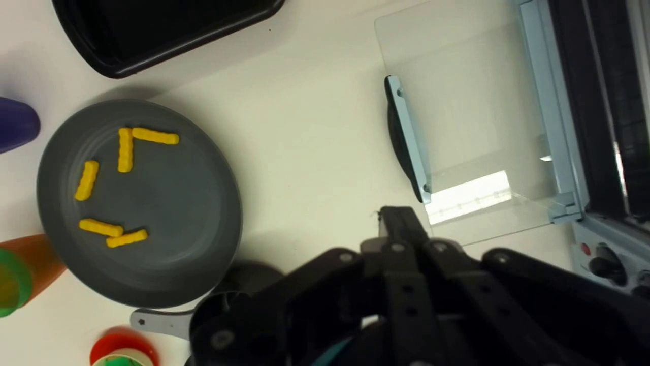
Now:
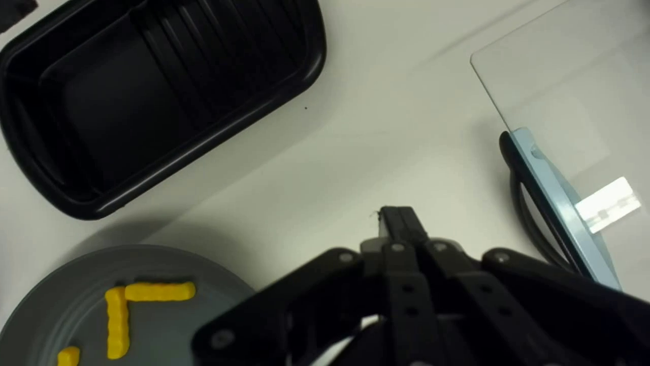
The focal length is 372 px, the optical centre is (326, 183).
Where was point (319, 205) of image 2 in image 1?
[268, 100]
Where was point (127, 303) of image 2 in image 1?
[133, 138]
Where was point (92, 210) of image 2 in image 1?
[113, 71]
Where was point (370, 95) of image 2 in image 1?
[315, 30]
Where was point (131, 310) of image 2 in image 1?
[135, 144]
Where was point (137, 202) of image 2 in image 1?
[145, 72]
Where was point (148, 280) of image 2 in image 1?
[148, 127]
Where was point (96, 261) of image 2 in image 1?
[115, 106]
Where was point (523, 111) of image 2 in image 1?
[411, 64]
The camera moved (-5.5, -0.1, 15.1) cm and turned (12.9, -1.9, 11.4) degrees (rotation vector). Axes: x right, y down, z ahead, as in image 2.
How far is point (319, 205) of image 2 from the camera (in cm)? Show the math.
Same point in image 1: (268, 100)
Lens distortion: small
Without the rotation = (268, 100) rotated by (-12.9, 1.9, -11.4) degrees = (275, 196)
Disparity in x = 275 − 319 = -44 px
Pixels from centre = 275 − 326 = -51 px
Depth = (focal length × move right − pixels from centre × move ahead) / disparity = (372 × (-5.5) − (-51) × 15.1) / (-44) = (-2046 − (-770.1)) / (-44) = -1275.9 / (-44) = 29.0 cm
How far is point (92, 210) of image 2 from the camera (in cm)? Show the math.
Same point in image 1: (113, 71)
Lens distortion: small
Without the rotation = (113, 71) rotated by (-12.9, 1.9, -11.4) degrees = (126, 199)
Disparity in x = 126 − 92 = 34 px
Pixels from centre = 126 − 326 = -200 px
Depth = (focal length × move right − pixels from centre × move ahead) / disparity = (372 × (-5.5) − (-200) × 15.1) / 34 = (-2046 − (-3020)) / 34 = 974 / 34 = 28.6 cm
